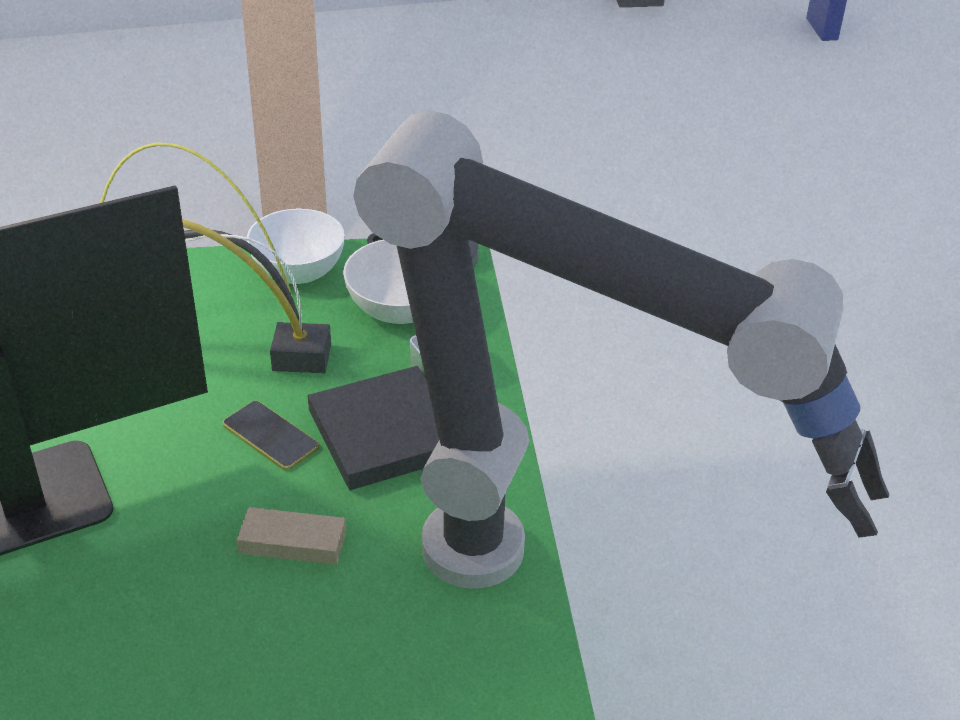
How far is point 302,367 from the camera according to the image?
6.647 feet

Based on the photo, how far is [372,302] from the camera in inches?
80.91

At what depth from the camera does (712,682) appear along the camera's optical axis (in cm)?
249.2

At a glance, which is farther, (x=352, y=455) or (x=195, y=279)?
(x=195, y=279)

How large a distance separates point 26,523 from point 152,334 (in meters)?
0.314

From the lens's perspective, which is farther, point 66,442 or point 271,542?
point 66,442

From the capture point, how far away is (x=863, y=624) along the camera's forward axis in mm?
2606

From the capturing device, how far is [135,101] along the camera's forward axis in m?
4.093

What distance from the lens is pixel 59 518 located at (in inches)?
70.06

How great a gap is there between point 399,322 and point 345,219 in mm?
1592

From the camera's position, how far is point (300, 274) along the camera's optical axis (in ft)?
7.041

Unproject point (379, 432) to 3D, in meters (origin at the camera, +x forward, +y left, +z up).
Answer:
(1.891, 0.145, -0.105)

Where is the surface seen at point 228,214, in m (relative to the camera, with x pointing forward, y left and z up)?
(3.636, 0.699, 0.404)

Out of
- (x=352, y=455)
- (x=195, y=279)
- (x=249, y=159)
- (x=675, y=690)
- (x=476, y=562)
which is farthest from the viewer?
(x=249, y=159)

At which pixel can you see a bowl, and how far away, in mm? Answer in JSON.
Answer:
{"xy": [300, 242], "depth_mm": 2266}

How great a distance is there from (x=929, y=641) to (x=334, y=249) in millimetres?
1399

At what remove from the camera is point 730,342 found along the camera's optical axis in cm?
136.7

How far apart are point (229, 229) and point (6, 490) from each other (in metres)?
1.910
